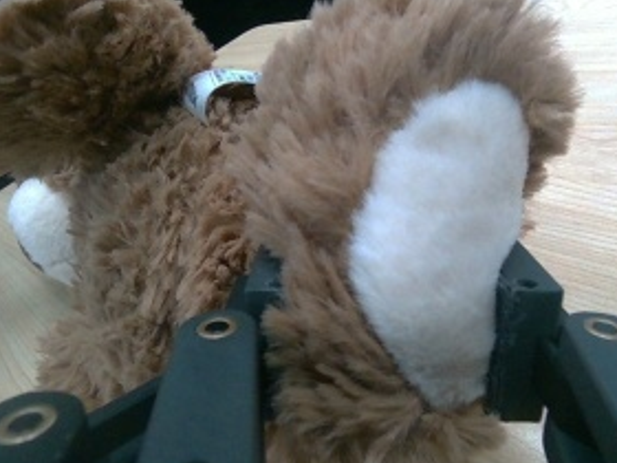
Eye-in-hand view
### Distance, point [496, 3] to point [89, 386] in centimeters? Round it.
14 cm

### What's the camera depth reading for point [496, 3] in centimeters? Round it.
8 cm

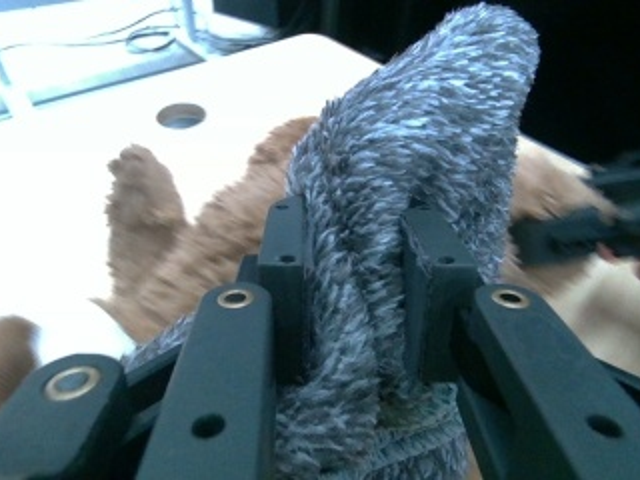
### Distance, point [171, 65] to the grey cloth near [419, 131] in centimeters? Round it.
187 cm

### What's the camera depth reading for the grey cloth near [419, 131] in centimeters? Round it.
11 cm

